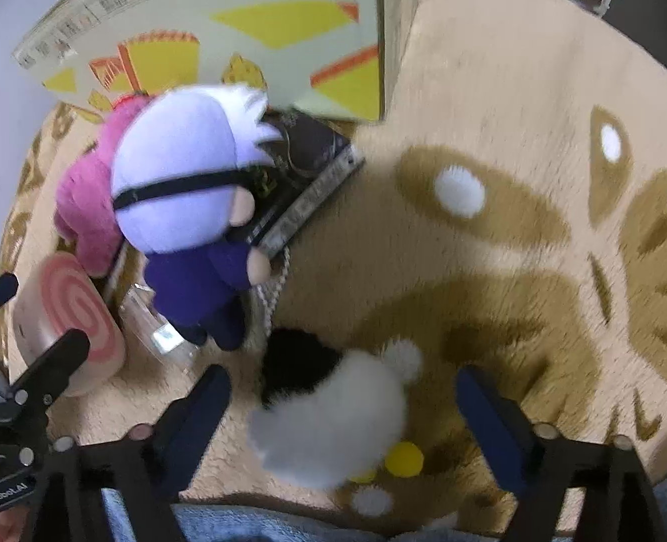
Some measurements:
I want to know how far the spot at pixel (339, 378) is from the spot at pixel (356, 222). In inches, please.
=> 2.8
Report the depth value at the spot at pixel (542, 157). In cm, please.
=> 13.0
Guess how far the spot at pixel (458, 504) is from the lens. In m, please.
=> 0.112
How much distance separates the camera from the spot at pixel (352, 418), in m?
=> 0.094
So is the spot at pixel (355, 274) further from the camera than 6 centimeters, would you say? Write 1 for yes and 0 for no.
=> 1
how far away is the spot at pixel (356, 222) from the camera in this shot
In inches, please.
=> 5.5
